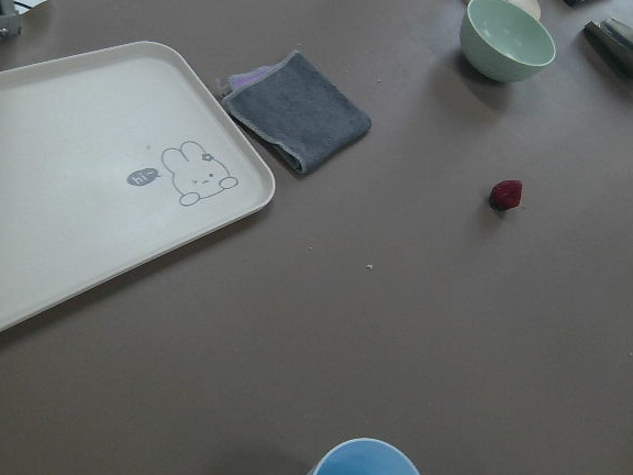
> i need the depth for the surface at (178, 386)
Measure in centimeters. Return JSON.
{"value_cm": 36.7}
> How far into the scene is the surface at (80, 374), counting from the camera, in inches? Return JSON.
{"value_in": 13.8}
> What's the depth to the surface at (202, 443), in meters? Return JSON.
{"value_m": 0.352}
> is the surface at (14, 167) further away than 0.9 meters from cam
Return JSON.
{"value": false}
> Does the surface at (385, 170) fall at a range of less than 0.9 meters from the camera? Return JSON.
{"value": true}
